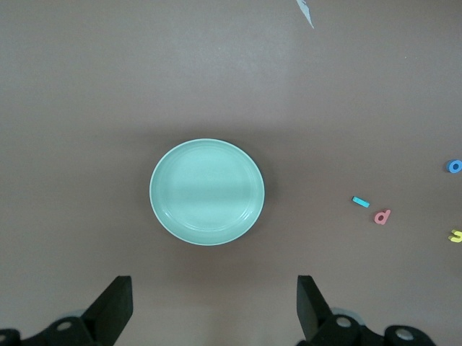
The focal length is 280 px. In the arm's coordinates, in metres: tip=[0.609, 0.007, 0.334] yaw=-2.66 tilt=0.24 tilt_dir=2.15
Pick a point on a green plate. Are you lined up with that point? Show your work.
Green plate: at (207, 187)
Going straight down, the gripper lands at: (222, 149)
Gap right in the picture ~ -0.028 m
Gap up in the picture ~ -0.071 m
Picture right, in the arm's axes = (cos(yaw), sin(yaw)) = (cos(-2.66), sin(-2.66)) = (-0.886, -0.463)
Picture up, in the arm's axes = (-sin(yaw), cos(yaw)) = (0.463, -0.886)
Move = gap right * picture right + gap up * picture up = -0.028 * (-0.886, -0.463) + (-0.071) * (0.463, -0.886) = (-0.008, 0.076) m
Goal = tip + move = (0.609, 0.007) + (-0.008, 0.076) = (0.601, 0.083) m
Length of the move = sqrt((-0.008)**2 + 0.076**2) = 0.076 m
Lined up (within 0.02 m)? 0.076 >= 0.02, so no
